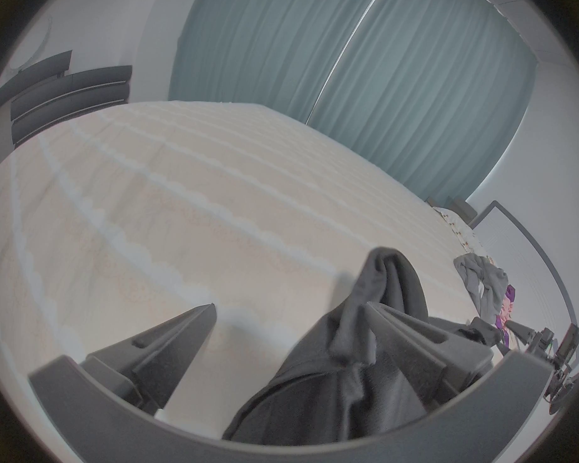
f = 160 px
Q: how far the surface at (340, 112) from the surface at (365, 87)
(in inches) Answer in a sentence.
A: distance from the surface at (340, 112) to the surface at (365, 87) is roughly 11.2 inches
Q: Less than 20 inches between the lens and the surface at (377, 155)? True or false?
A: False
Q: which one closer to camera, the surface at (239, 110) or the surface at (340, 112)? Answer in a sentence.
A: Between the surface at (239, 110) and the surface at (340, 112), the one that comes first in depth is the surface at (239, 110).
